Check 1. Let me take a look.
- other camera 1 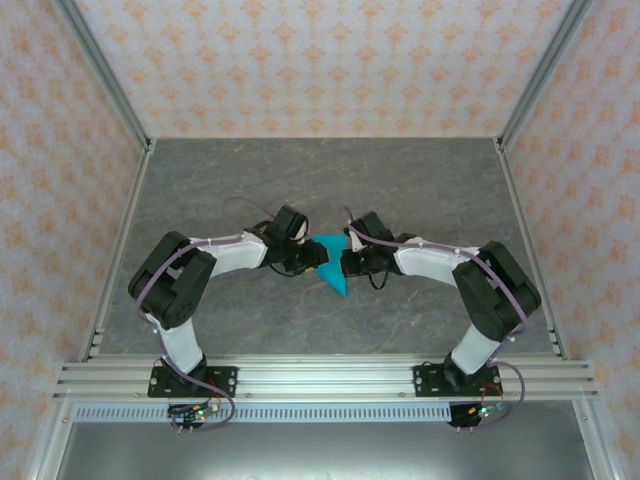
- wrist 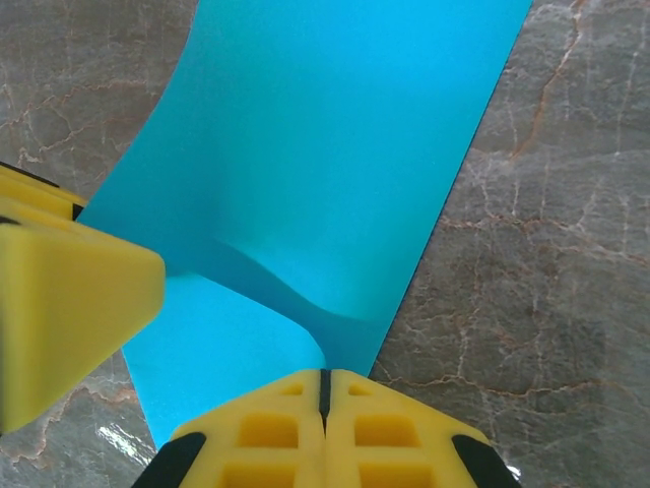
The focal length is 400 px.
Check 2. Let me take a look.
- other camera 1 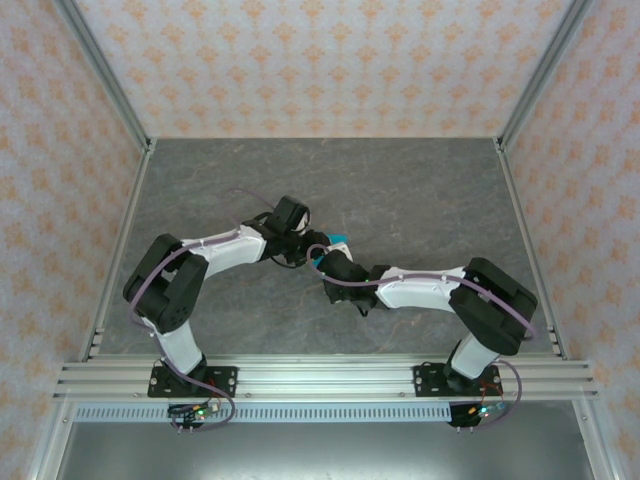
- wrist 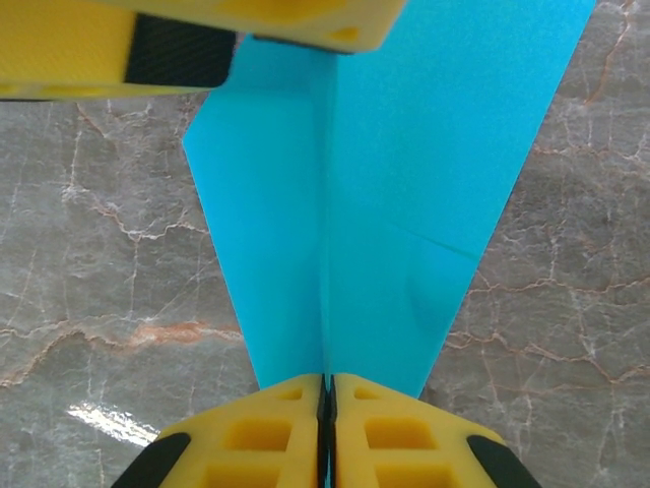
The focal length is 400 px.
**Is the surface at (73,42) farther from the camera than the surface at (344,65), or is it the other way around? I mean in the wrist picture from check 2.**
the surface at (344,65)

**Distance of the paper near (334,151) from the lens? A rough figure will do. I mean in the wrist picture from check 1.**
11 cm

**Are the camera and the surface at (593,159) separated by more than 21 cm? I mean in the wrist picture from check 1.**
no

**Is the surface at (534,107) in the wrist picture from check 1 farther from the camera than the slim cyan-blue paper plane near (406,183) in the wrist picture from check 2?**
no

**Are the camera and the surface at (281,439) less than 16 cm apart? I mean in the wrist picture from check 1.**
yes

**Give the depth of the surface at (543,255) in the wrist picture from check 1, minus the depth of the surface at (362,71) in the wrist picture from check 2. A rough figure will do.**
-3 cm

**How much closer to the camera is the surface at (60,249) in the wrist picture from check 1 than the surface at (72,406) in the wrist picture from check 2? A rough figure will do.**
5 cm

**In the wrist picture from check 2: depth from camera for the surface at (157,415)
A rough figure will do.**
11 cm

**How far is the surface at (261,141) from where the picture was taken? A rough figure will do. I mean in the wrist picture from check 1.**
12 cm

